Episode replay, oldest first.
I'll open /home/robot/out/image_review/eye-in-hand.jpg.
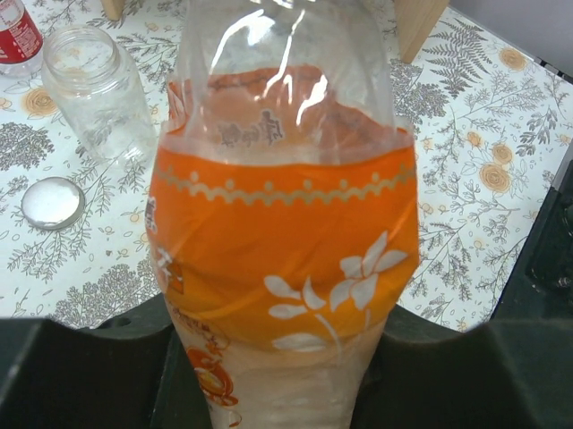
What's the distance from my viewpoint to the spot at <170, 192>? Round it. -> 7 cm
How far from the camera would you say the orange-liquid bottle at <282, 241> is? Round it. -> 6 cm
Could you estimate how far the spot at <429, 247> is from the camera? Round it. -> 38 cm
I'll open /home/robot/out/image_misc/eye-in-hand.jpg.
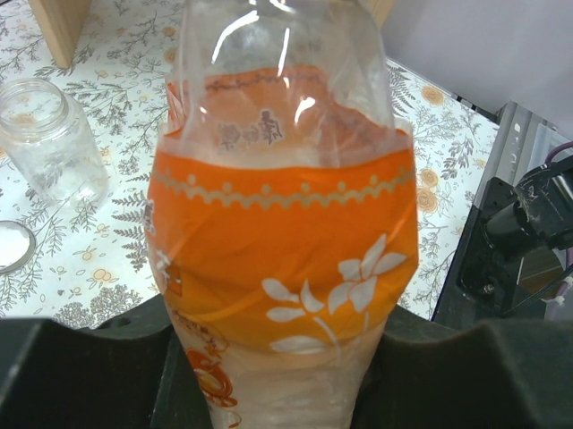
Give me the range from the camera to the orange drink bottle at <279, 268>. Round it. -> 6 cm
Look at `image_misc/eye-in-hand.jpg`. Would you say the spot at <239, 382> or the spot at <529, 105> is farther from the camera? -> the spot at <529, 105>
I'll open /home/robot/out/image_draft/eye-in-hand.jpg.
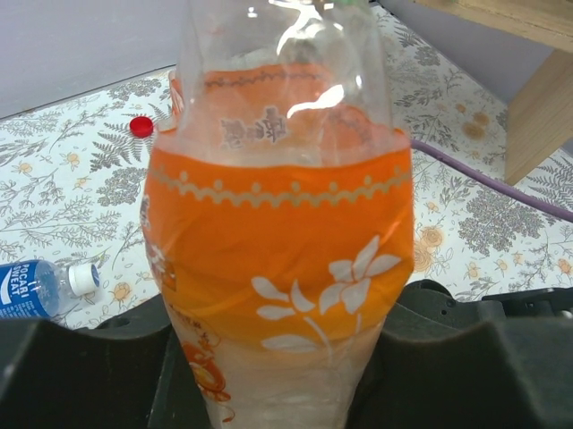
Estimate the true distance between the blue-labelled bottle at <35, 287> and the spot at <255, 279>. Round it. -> 35 cm
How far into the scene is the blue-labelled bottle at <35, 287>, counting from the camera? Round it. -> 33 cm
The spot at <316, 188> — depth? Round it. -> 6 cm
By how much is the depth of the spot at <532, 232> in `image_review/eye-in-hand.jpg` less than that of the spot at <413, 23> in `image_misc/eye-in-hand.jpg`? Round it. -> 19 cm
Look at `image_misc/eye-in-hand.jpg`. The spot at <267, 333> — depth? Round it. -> 7 cm
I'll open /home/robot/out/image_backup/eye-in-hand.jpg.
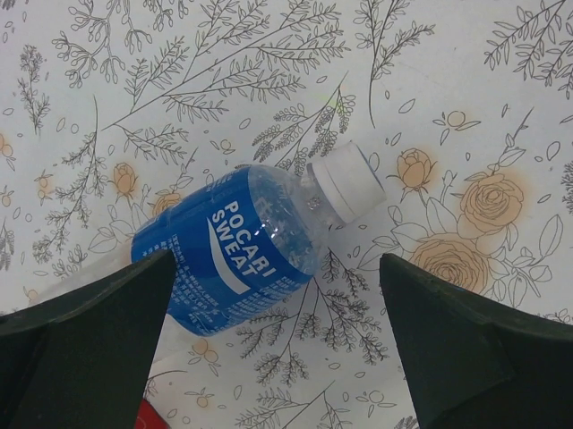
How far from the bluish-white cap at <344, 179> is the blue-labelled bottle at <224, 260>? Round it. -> 6 cm
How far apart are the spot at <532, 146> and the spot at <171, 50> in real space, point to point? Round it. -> 19 cm
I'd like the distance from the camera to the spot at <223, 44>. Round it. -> 19 cm
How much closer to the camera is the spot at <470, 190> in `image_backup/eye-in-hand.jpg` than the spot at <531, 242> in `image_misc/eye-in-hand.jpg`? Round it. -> 24 cm
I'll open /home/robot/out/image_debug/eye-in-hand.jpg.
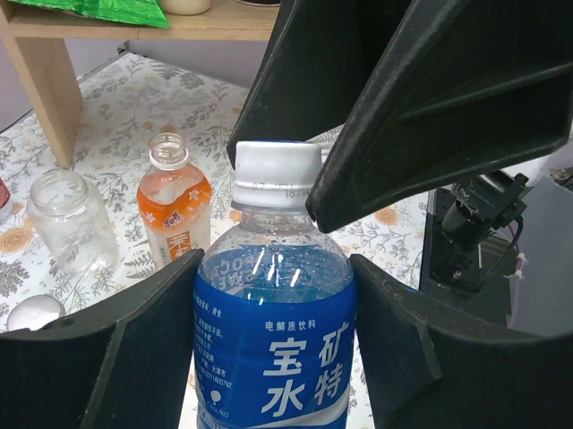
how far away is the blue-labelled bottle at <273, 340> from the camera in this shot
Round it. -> 10 cm
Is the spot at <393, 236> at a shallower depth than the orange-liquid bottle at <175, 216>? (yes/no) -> no
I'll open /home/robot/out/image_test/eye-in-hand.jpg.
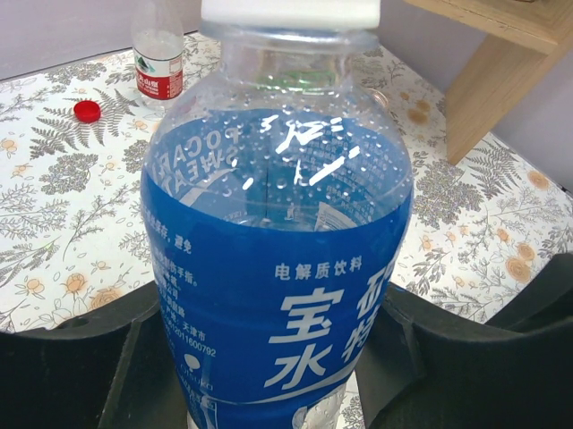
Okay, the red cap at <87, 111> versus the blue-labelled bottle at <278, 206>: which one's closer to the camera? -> the blue-labelled bottle
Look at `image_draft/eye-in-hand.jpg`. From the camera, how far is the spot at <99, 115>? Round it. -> 51 cm
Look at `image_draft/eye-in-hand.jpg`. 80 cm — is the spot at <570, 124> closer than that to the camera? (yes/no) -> yes
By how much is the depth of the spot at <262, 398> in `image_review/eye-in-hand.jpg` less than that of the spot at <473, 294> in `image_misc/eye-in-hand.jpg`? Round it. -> 34 cm
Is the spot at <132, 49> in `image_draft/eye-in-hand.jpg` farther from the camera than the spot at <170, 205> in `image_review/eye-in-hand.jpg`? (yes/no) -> yes
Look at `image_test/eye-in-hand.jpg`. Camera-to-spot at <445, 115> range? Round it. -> 65 cm
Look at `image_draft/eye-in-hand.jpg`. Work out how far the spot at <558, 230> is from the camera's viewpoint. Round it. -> 50 cm
